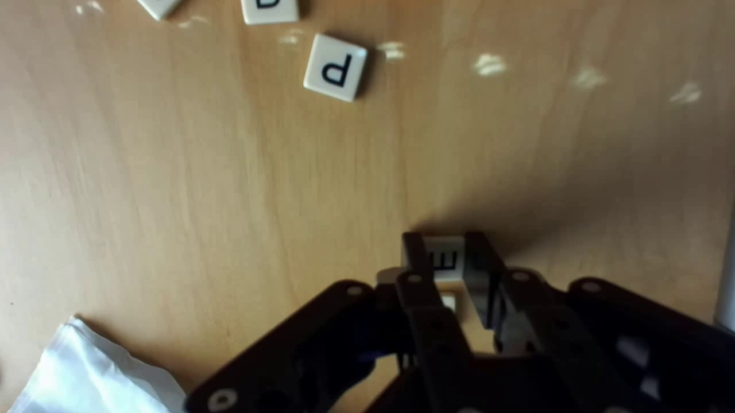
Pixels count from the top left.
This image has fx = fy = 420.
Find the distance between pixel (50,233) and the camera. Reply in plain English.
In this image, the depth of pixel (50,233) is roughly 6.8 in.

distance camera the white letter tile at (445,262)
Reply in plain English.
The distance between the camera and the white letter tile at (445,262) comes out to 6.6 in.

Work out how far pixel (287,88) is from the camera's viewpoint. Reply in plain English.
In this image, the depth of pixel (287,88) is roughly 6.0 in.

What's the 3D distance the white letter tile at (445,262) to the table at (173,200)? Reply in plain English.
The distance from the white letter tile at (445,262) to the table at (173,200) is 4.4 in.

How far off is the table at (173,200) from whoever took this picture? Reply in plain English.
The distance from the camera to the table at (173,200) is 6.6 in.

